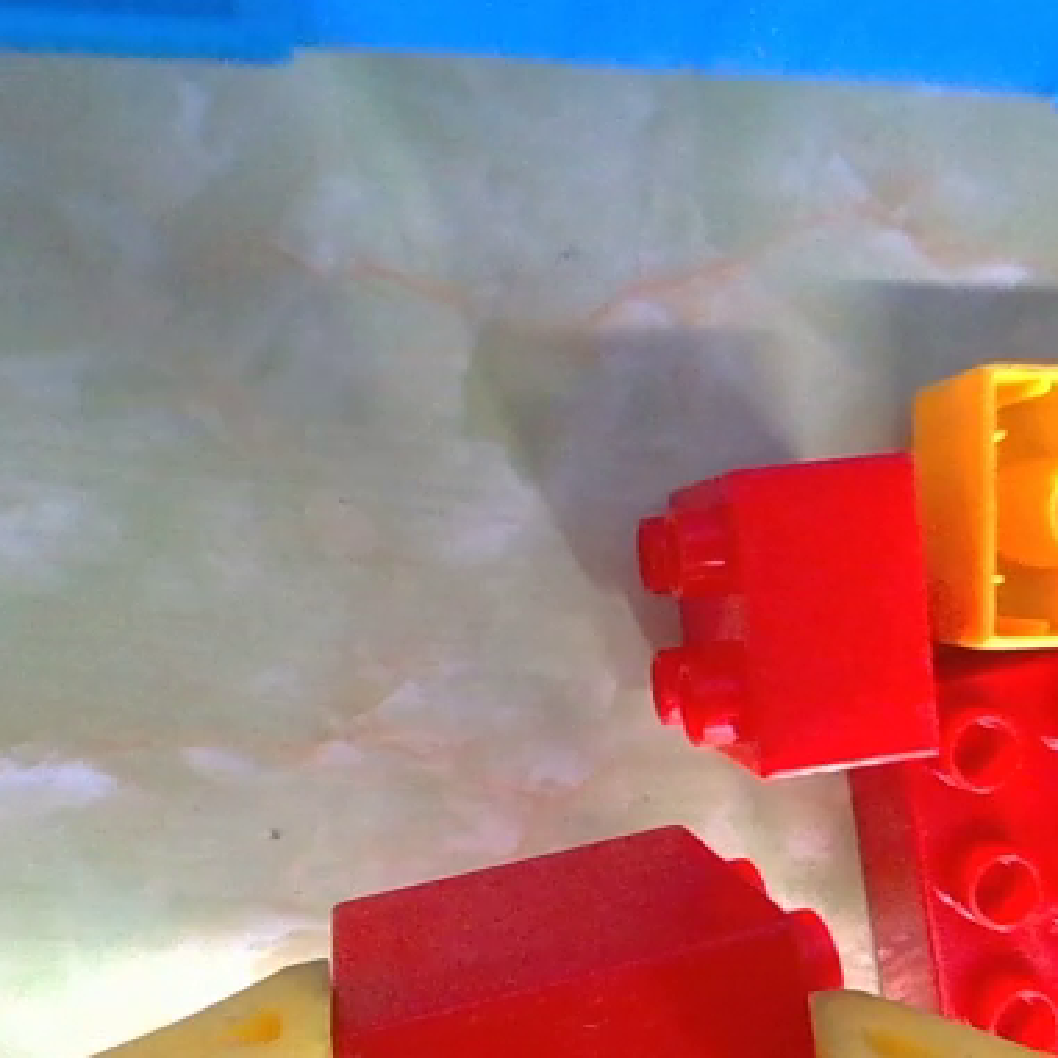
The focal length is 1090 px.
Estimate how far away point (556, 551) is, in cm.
13.8
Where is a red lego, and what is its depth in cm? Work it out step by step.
Location: (790, 565)
Edge pixels: (771, 466), (803, 770)
Size in the image = sqrt((803 - 771)^2 + (770 - 466)^2) = 306 px
Actual size: about 3.1 cm
Distance from the camera = focal length * actual size / size in the image = 1090 * 3.1 / 306 = 11.0 cm
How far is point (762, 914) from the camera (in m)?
0.087
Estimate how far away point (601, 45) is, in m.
0.110
